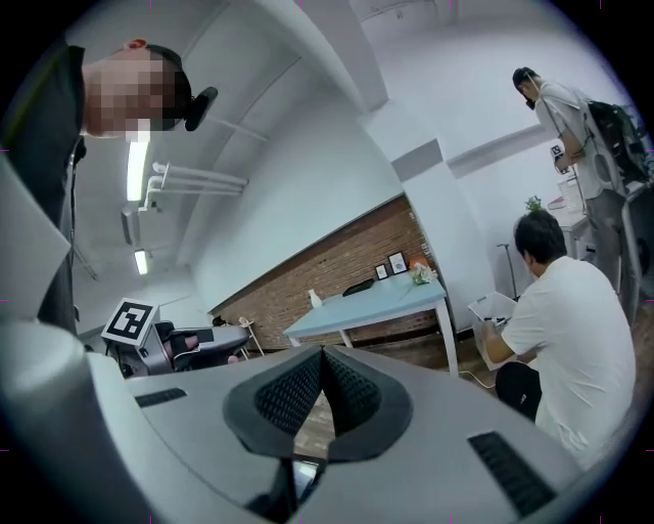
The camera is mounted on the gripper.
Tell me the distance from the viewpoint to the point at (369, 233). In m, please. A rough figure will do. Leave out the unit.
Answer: 1.5
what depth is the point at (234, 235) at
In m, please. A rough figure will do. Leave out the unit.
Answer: 2.4
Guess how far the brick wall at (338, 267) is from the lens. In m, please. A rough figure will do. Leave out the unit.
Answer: 1.8
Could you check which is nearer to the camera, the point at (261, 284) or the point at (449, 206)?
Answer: point at (449, 206)
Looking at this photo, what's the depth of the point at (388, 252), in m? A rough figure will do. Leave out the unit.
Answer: 1.5
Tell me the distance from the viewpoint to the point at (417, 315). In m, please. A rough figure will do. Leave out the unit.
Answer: 1.4
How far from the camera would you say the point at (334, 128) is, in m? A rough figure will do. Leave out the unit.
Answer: 1.3
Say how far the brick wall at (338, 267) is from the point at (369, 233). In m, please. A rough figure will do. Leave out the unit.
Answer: 0.5
